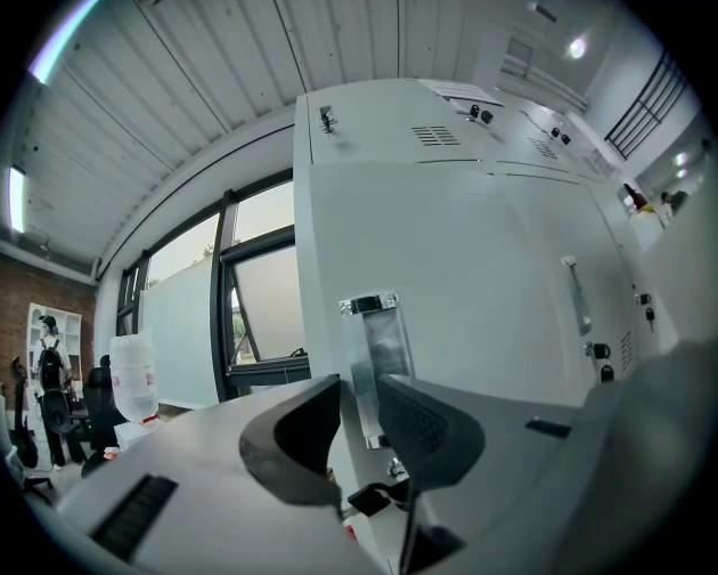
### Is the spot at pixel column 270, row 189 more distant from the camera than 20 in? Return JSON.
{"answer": true}

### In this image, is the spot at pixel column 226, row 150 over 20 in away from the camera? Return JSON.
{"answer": true}

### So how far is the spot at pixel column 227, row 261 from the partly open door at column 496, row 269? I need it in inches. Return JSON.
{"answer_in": 57.9}

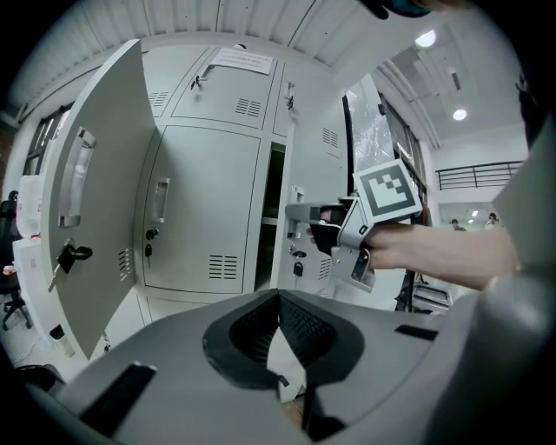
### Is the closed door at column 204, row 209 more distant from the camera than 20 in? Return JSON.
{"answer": false}

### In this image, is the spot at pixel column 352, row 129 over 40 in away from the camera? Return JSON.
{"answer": false}

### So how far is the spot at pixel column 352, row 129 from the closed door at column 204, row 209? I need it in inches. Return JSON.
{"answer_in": 27.4}

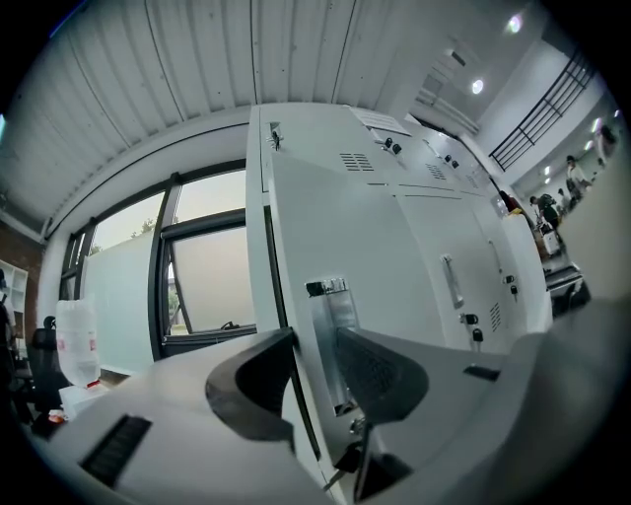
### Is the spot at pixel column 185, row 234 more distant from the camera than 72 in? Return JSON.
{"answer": false}

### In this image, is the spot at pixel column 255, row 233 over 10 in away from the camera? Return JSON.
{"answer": false}

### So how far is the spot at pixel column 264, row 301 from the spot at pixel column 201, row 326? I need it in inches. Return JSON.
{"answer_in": 47.1}

